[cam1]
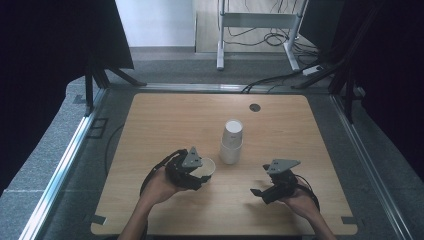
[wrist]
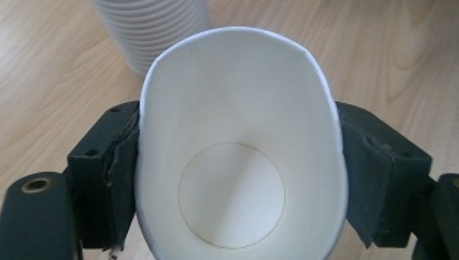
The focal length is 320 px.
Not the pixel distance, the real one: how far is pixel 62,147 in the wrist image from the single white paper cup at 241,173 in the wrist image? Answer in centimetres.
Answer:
It's about 15.5 centimetres.
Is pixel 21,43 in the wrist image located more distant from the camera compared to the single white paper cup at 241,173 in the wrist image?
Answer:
yes
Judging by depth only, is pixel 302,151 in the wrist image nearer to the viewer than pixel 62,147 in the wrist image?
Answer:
yes
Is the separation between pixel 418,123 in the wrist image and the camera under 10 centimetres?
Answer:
no
